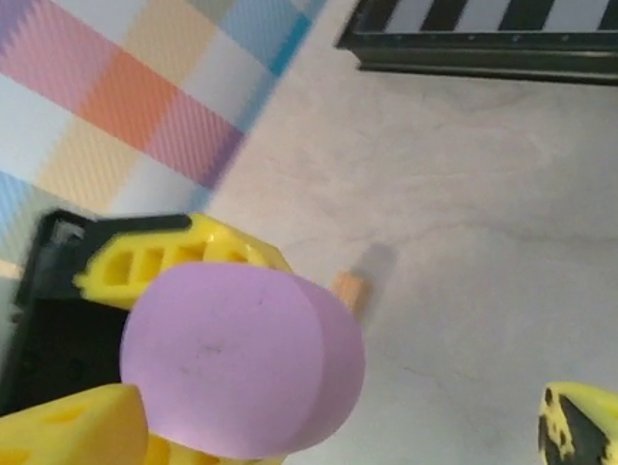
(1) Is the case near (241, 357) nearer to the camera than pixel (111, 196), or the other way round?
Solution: case near (241, 357)
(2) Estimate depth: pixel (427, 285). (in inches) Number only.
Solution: 17.0
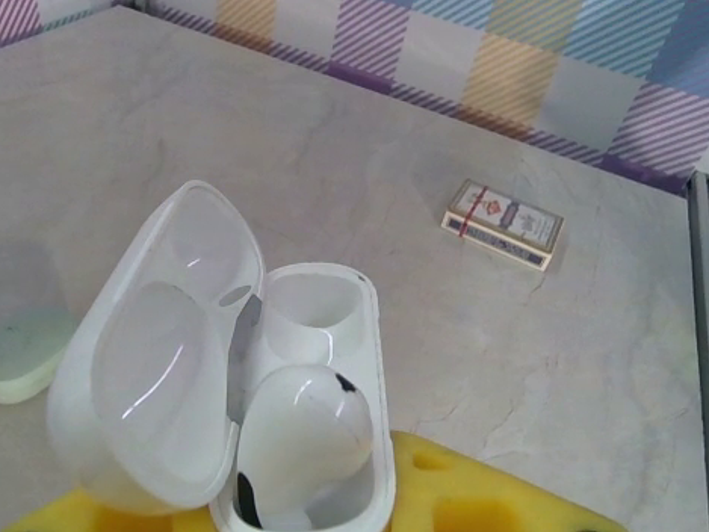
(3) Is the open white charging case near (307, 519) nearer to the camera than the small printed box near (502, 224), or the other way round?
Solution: open white charging case
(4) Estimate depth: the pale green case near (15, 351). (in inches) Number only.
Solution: 11.6
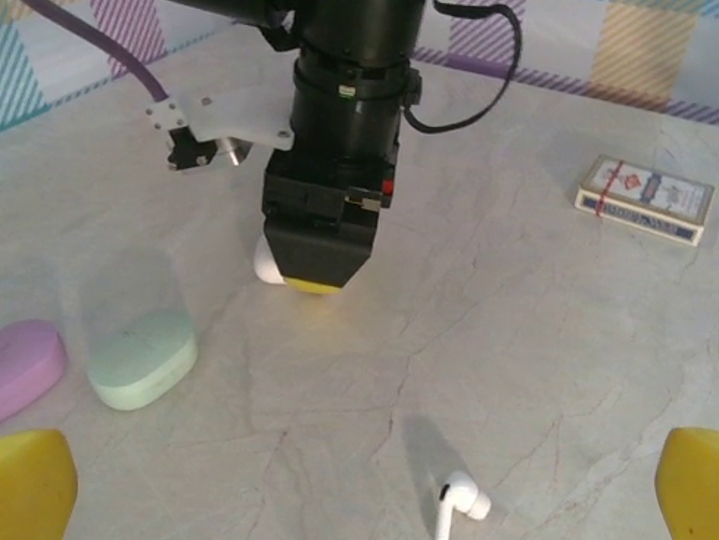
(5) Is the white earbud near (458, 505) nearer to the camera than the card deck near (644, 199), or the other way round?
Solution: white earbud
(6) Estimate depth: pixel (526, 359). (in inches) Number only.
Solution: 13.1
